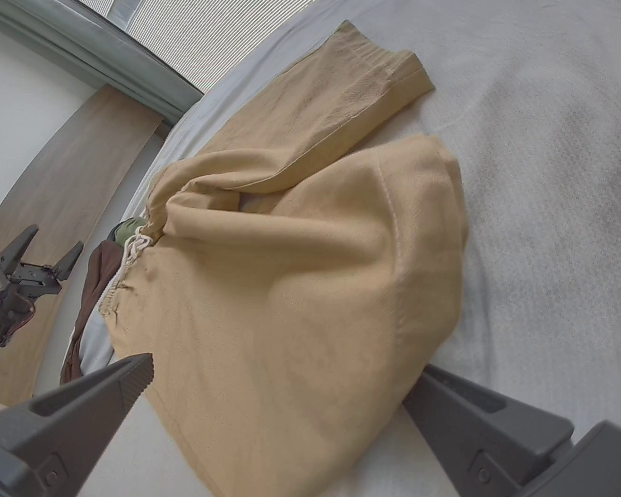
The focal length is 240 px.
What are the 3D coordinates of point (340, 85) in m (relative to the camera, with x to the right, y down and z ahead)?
(0.034, -0.153, 0.207)

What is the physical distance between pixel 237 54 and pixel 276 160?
3.773 feet

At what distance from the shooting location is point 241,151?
20.4 centimetres

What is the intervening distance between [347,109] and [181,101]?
4.182ft

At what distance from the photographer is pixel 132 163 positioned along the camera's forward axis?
2.978 ft

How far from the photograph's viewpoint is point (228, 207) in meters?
0.21

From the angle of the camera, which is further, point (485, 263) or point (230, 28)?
point (230, 28)

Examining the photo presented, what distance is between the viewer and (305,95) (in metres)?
0.23

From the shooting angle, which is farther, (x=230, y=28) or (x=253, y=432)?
(x=230, y=28)

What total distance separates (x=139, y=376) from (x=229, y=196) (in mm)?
167

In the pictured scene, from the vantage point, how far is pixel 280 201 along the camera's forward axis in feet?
0.54

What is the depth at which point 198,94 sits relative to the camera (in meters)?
1.02

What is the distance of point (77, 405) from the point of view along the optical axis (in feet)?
0.12

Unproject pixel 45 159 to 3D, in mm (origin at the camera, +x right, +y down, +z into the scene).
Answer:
(-1066, -357, 592)

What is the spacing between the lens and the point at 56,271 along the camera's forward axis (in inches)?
9.87

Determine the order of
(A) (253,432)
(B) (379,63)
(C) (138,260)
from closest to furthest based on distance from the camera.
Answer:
(A) (253,432) → (B) (379,63) → (C) (138,260)

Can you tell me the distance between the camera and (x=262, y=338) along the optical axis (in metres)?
0.13

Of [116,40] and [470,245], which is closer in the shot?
[470,245]

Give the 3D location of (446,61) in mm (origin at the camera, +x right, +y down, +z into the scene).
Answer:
(101, -125, 135)

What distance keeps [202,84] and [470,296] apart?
141.8 centimetres

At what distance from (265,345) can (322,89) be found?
0.781 feet

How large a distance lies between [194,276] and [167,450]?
153 millimetres

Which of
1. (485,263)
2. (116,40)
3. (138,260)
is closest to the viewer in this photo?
(485,263)
